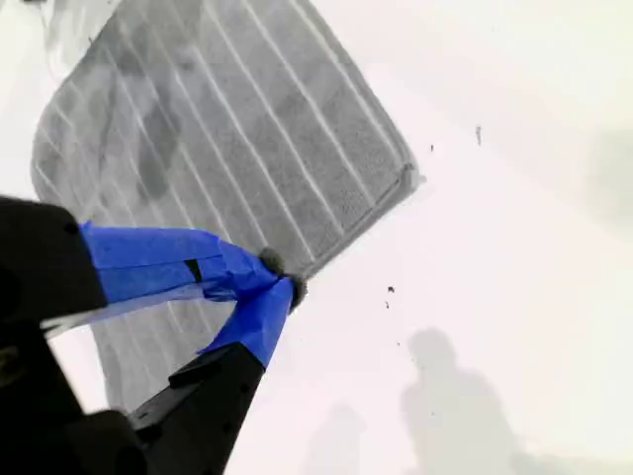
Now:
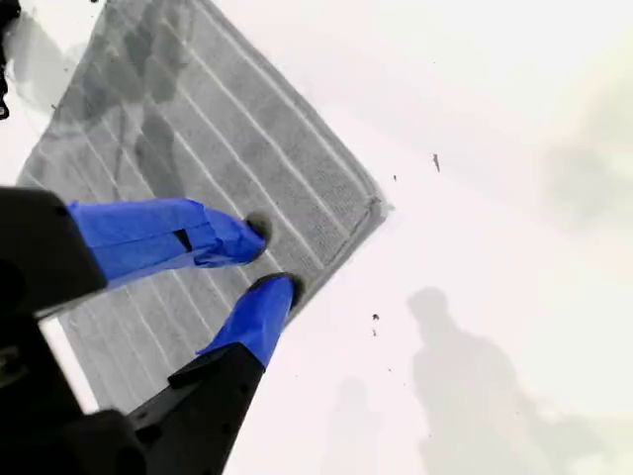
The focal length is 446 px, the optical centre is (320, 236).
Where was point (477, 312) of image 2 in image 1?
[497, 295]
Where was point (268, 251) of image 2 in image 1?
[289, 212]
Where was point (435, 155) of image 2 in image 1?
[478, 128]
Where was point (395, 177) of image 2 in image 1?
[432, 147]
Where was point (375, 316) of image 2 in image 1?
[390, 288]
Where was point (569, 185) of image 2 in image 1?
[616, 174]
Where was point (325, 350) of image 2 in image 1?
[333, 317]
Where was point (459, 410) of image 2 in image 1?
[462, 392]
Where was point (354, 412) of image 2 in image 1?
[354, 381]
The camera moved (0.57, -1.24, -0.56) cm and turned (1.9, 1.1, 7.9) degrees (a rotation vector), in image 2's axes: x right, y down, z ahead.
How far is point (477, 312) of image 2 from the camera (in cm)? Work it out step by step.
Match in image 1: (497, 295)
Lens distortion: small
Without the rotation = (497, 295) rotated by (-1.9, -1.1, -7.9) degrees = (495, 285)
Disparity in y = 285 - 312 = -27 px
Pixels from centre = 285 - 236 = 49 px
Depth = (focal length * move down - pixels from centre * move ahead) / disparity = (446 * (-1.24) - 49 * (-0.56)) / (-27) = (-553.04 - (-27.44)) / (-27) = -525.6 / (-27) = 19.5 cm
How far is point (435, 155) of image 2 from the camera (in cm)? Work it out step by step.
Match in image 1: (478, 128)
Lens distortion: small
Without the rotation = (478, 128) rotated by (-1.9, -1.1, -7.9) degrees = (452, 124)
Disparity in y = 124 - 155 = -31 px
Pixels from centre = 124 - 236 = -112 px
Depth = (focal length * move down - pixels from centre * move ahead) / disparity = (446 * (-1.24) - (-112) * (-0.56)) / (-31) = (-553.04 - 62.72) / (-31) = -615.76 / (-31) = 19.9 cm
